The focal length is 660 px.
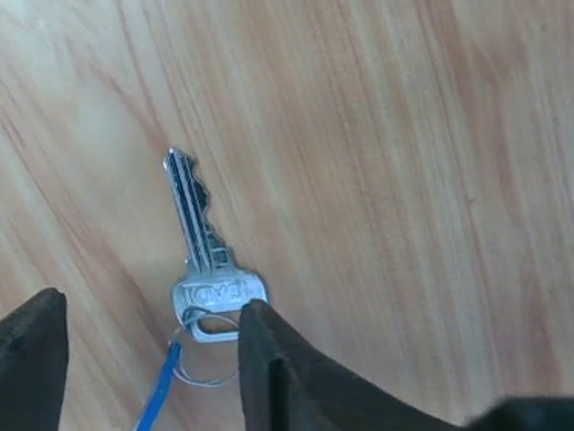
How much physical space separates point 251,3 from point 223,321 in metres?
0.08

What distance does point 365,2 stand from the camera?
140mm

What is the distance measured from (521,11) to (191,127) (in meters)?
0.07

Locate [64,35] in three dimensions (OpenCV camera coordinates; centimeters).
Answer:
(-5.1, -4.1, 14.4)

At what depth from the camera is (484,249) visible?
160mm

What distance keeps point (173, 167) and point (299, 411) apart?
0.09 m

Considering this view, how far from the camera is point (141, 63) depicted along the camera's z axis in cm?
14.6

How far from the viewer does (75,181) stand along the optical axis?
0.518 ft

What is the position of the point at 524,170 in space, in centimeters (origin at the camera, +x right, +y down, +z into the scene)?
(5.0, -1.0, 15.2)

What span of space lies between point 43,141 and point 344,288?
0.270ft

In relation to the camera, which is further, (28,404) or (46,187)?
(46,187)

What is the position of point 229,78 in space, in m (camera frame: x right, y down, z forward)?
(-0.013, -0.030, 0.147)

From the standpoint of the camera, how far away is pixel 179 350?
0.18m

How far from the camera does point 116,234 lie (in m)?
0.16

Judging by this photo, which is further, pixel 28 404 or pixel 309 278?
pixel 309 278

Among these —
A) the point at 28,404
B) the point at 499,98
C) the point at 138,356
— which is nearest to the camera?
the point at 28,404

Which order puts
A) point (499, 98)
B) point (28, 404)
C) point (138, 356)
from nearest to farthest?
point (28, 404) < point (499, 98) < point (138, 356)

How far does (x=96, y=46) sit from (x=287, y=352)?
0.276 ft

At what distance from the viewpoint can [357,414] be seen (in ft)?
0.26

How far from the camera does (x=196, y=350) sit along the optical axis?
0.17 meters

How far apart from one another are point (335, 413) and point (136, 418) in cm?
12.2

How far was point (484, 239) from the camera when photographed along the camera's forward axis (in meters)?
0.16
